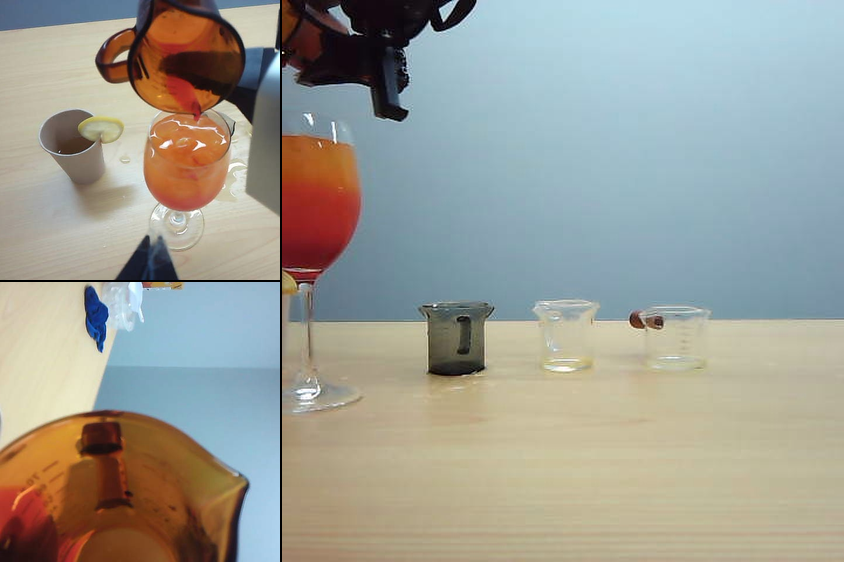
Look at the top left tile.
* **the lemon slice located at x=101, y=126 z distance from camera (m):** 0.323
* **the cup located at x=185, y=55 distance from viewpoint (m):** 0.144
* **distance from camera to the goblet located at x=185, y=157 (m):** 0.201
